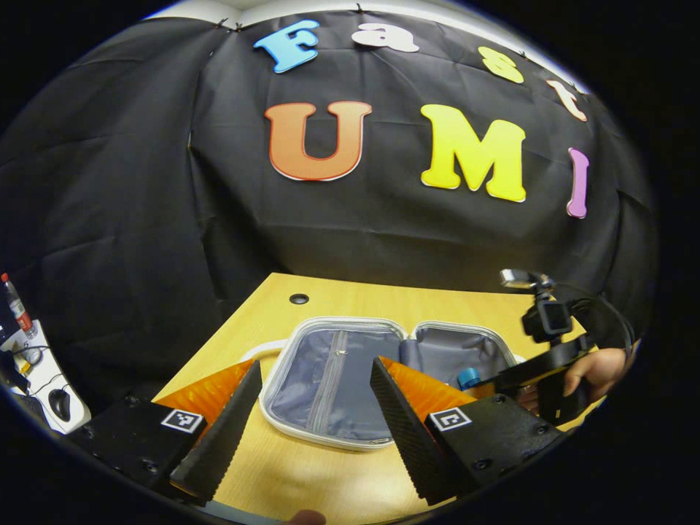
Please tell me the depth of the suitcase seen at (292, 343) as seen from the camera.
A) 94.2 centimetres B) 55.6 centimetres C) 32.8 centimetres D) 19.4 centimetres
C
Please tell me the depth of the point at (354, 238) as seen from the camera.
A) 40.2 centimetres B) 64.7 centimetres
B
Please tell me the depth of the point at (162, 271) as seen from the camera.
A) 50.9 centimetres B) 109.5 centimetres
A
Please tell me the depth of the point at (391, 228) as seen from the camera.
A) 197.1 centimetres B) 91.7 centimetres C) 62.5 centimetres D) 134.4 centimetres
C
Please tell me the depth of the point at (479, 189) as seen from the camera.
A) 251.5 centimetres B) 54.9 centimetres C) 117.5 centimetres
B
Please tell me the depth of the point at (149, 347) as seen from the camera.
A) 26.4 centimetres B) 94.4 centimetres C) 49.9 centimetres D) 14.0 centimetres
C
